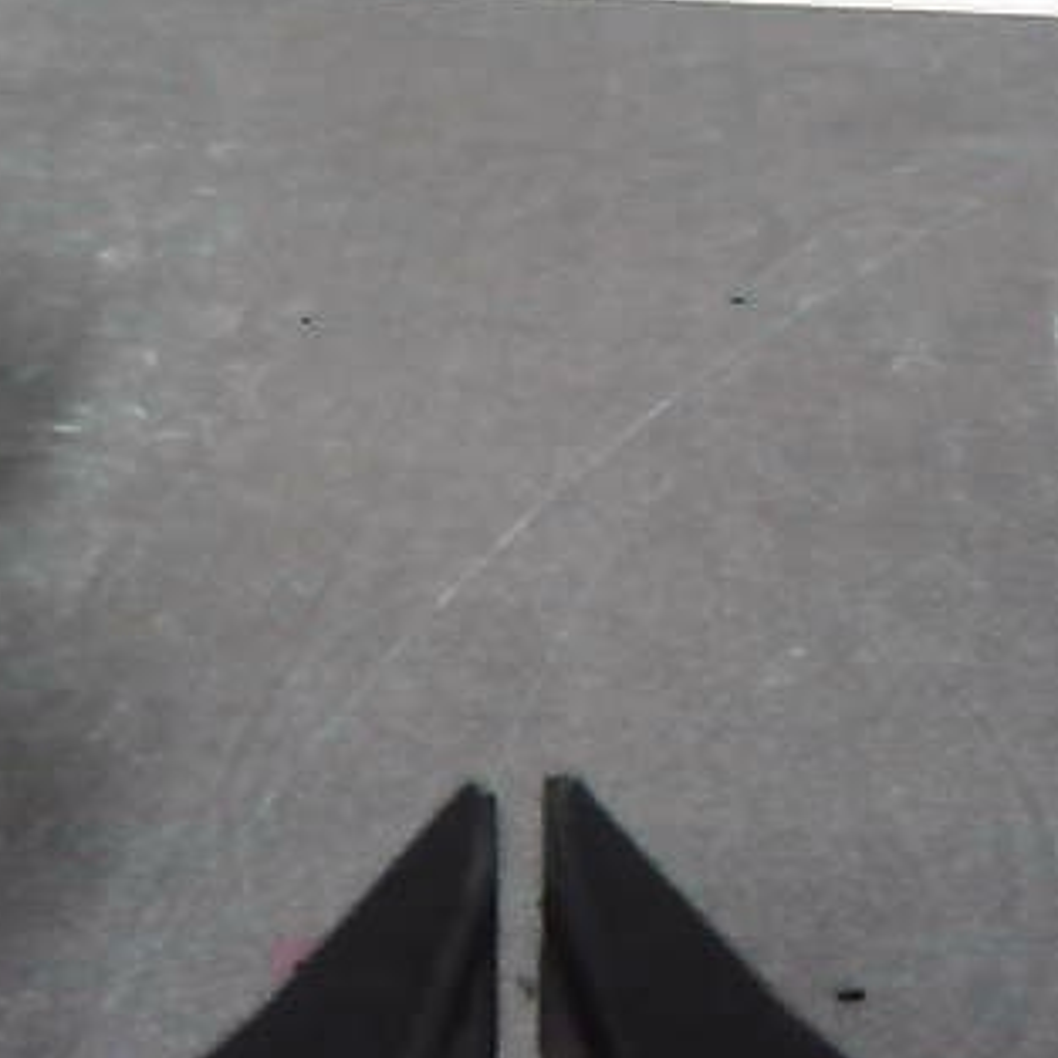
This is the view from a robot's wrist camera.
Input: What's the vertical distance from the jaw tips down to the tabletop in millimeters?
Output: 114
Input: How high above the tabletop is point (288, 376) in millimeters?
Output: 0
